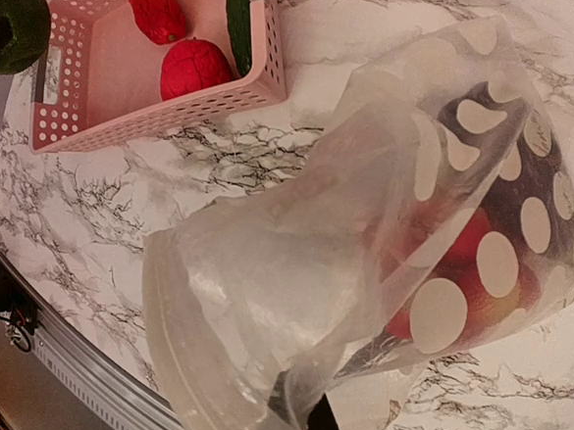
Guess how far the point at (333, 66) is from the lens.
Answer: Depth: 273 millimetres.
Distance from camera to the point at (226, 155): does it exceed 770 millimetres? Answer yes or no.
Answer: no
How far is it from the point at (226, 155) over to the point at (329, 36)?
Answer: It's about 145 millimetres.
